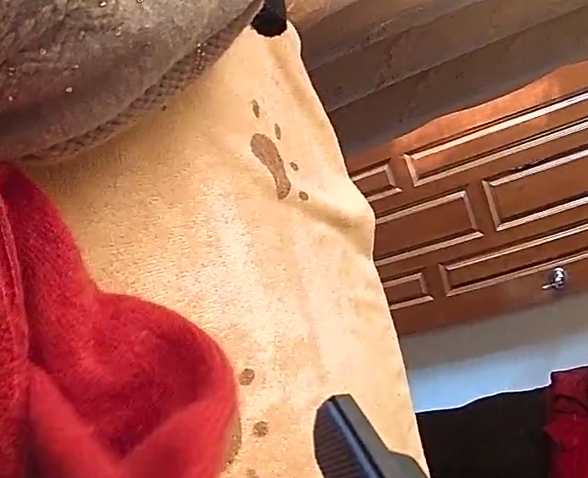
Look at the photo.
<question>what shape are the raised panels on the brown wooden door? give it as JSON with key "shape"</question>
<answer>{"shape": "rectangular"}</answer>
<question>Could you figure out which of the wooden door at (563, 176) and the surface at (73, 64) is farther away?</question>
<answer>The wooden door at (563, 176).</answer>
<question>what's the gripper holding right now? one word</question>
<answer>nothing</answer>
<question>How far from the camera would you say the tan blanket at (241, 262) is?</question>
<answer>9.6 inches.</answer>
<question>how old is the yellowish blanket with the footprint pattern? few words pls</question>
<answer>can't tell from a photo</answer>
